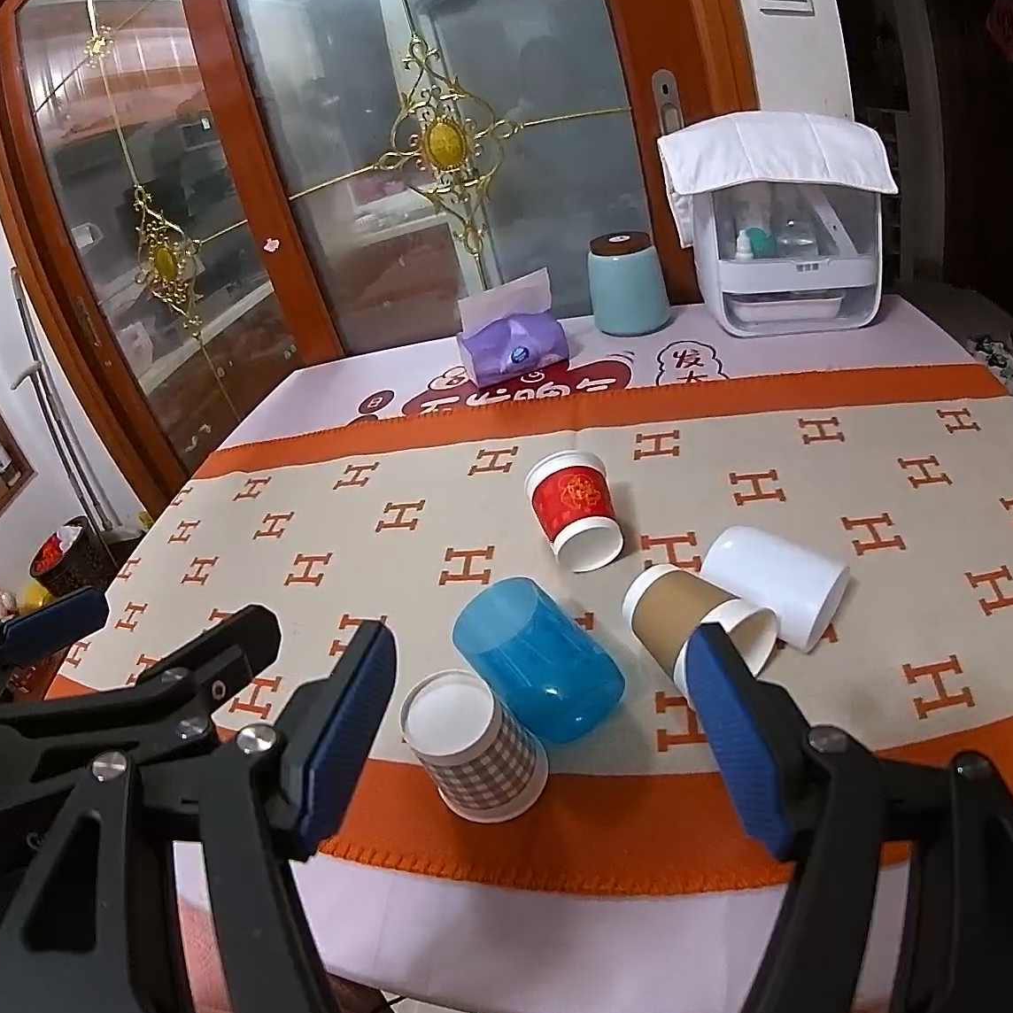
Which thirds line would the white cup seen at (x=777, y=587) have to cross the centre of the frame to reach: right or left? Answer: Left.
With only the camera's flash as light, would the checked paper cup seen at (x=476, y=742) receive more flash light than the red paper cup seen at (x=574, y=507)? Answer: Yes.
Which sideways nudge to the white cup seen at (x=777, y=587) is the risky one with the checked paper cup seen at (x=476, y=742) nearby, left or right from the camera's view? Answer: Left.
